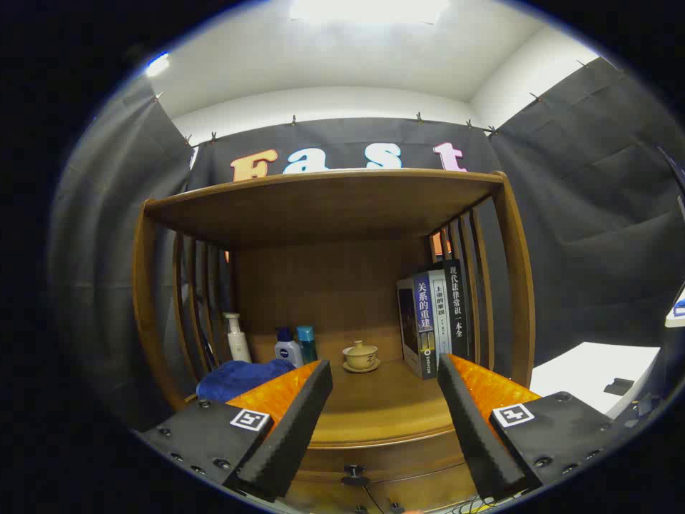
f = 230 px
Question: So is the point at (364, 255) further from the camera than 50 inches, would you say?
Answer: No.

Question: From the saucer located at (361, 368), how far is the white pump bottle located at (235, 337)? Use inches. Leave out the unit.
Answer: 12.1

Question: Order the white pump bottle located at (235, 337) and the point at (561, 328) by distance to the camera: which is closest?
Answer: white pump bottle located at (235, 337)

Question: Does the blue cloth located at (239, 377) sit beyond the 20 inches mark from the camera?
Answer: No.

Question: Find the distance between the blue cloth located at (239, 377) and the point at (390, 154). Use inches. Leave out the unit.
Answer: 46.9

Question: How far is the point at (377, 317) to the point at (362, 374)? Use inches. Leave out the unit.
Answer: 6.8

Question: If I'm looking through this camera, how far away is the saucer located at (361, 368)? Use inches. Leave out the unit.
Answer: 18.4

